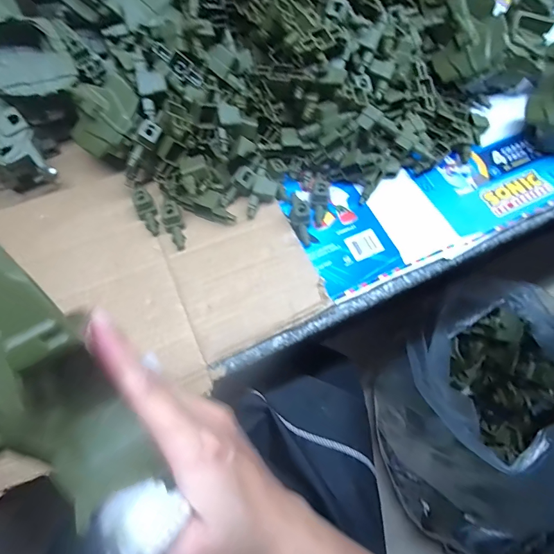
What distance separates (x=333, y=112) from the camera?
0.39m

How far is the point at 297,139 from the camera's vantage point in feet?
1.29

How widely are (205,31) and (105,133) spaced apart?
143mm

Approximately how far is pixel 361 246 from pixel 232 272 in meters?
0.14

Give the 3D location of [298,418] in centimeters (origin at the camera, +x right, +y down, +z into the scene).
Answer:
(2.6, 17.7, 46.0)

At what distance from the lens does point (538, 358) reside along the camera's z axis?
2.847 feet

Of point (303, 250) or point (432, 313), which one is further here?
point (432, 313)

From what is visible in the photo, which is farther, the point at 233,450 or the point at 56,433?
the point at 233,450

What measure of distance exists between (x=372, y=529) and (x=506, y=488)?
0.42 m

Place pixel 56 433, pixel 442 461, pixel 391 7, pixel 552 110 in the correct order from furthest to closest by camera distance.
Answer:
pixel 442 461 > pixel 391 7 > pixel 552 110 > pixel 56 433

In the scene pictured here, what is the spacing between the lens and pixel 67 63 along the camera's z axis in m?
0.36

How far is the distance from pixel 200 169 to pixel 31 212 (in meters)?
0.19

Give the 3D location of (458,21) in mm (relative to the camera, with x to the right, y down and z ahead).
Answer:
(206, -290, 423)

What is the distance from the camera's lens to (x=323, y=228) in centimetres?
39.8

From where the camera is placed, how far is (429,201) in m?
0.43

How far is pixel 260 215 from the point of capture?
39.4 cm

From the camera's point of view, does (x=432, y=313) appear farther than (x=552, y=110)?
Yes

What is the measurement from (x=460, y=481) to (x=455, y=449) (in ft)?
0.20

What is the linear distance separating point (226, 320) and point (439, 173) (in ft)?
1.01

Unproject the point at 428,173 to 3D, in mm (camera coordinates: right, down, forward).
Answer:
(179, -123, 439)

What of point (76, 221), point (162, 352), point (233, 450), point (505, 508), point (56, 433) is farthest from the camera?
point (505, 508)

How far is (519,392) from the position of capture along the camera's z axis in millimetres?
879

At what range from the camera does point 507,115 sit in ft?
1.67
